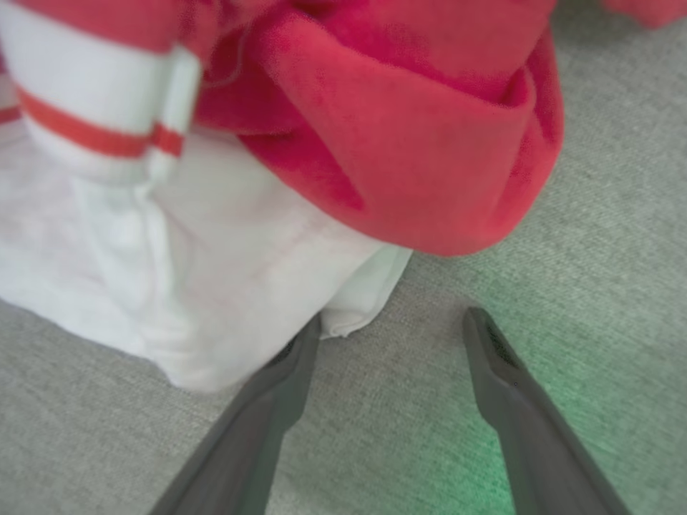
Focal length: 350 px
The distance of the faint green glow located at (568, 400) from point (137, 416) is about 13cm.
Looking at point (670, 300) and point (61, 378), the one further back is point (61, 378).
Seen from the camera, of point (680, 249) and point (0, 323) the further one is point (0, 323).
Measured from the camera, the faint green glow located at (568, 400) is 10cm away.
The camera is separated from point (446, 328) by 10cm.
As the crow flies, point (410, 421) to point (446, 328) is 3cm.
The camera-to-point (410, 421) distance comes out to 10cm.
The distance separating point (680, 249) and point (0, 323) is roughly 21cm.
